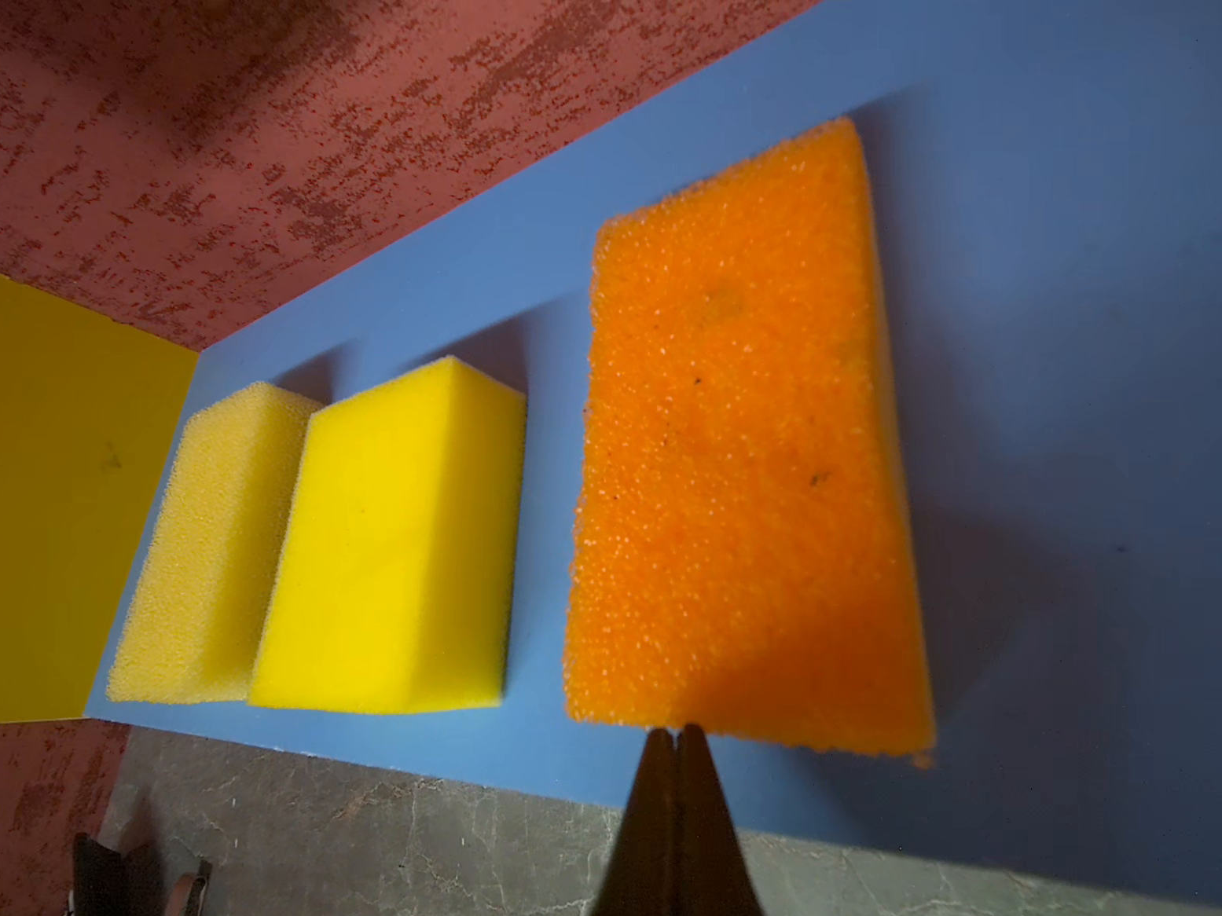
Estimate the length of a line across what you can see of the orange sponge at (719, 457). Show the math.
Physical size ≈ 11.6 cm
Edges: (687, 190), (753, 738)
Size in pixels = √((753 - 687)² + (738 - 190)²) = 552 px
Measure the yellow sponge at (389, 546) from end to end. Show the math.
Physical size ≈ 8.3 cm
Edges: (373, 713), (406, 375)
Size in pixels = √((406 - 373)² + (713 - 375)²) = 340 px
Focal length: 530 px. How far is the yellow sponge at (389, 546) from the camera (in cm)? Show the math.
Depth = focal length × physical size / size in pixels = 530 × 8.3 / 340 = 12.9 cm
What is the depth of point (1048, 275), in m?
0.104
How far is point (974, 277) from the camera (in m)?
0.111
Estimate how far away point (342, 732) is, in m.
0.169
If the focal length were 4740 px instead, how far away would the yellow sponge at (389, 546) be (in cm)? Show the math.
Depth = focal length × physical size / size in pixels = 4740 × 8.3 / 340 = 115.7 cm
